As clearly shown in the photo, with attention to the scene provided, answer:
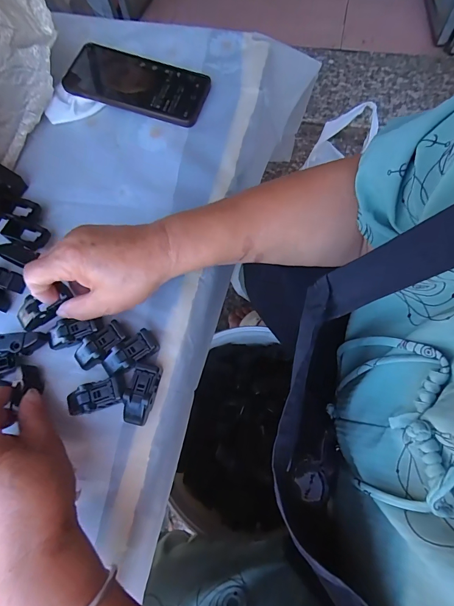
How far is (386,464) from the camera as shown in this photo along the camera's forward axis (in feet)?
0.68

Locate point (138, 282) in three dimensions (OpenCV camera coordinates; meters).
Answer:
(-0.071, -0.016, 0.270)

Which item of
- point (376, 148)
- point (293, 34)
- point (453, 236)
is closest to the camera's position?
point (453, 236)

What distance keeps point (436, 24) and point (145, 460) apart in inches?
57.45

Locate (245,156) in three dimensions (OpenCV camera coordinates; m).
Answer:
(0.021, -0.167, 0.389)

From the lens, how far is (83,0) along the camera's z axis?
1.09 meters

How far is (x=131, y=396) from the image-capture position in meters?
0.28

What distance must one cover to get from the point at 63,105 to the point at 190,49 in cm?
18.4

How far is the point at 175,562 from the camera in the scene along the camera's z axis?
1.165 feet

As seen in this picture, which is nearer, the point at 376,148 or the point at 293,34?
the point at 376,148

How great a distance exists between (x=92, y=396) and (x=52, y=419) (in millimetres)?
43

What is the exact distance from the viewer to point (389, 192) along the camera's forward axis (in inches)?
9.75

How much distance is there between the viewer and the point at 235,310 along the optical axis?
82.0 cm

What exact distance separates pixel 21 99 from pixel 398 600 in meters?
0.57

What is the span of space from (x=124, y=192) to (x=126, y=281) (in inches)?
5.89

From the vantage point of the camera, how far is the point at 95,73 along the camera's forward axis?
1.337 ft

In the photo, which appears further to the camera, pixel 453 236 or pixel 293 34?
pixel 293 34

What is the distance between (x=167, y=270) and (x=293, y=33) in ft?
4.35

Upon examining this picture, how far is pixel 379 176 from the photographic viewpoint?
0.25 metres

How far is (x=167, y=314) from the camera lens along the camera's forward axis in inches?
12.50

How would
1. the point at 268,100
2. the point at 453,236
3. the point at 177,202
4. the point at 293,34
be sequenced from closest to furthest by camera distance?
the point at 453,236
the point at 177,202
the point at 268,100
the point at 293,34

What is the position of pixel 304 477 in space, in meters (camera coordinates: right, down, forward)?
(0.061, 0.139, 0.272)

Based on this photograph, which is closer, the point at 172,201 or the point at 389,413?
the point at 389,413
